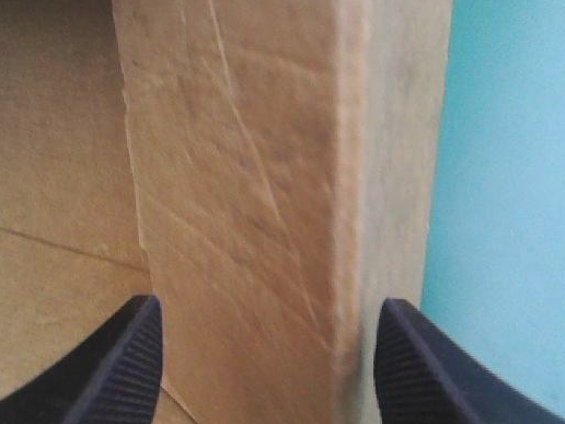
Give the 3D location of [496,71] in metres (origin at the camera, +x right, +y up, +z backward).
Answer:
(0.117, 0.077, -0.301)

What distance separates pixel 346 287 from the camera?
11.6 centimetres

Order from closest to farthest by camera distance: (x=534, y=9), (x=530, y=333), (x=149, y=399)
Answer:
(x=149, y=399)
(x=530, y=333)
(x=534, y=9)

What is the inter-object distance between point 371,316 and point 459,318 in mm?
123

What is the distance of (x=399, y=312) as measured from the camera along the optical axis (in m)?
0.111

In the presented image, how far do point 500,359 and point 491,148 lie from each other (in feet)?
0.348

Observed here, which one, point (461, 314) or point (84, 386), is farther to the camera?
point (461, 314)

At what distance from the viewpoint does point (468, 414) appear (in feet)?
0.254

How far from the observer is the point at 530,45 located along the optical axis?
0.304m

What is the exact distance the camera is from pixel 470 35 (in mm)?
317

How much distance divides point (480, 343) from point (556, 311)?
0.112 ft

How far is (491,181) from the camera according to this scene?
0.883 ft

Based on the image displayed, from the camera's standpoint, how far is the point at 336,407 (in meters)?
0.129

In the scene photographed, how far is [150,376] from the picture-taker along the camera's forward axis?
0.364 feet

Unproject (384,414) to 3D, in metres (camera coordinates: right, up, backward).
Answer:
(0.021, -0.042, -0.115)

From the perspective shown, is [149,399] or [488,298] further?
[488,298]

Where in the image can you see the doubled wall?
(243,173)

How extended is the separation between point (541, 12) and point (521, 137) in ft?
0.292
